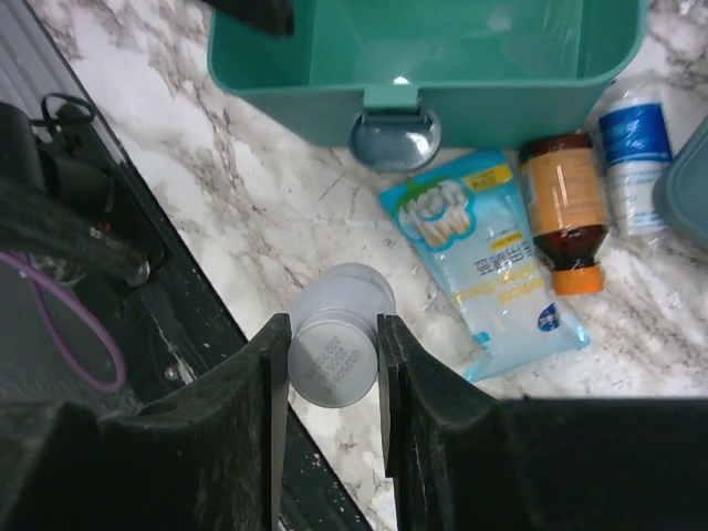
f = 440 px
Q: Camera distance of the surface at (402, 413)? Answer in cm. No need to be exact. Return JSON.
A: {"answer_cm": 10}
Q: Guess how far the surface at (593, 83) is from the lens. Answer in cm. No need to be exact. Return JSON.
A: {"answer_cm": 19}
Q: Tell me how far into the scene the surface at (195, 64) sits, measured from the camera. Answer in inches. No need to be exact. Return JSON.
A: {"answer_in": 15}
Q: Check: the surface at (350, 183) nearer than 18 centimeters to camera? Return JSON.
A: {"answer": false}
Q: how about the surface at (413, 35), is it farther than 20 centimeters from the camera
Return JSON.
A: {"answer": true}
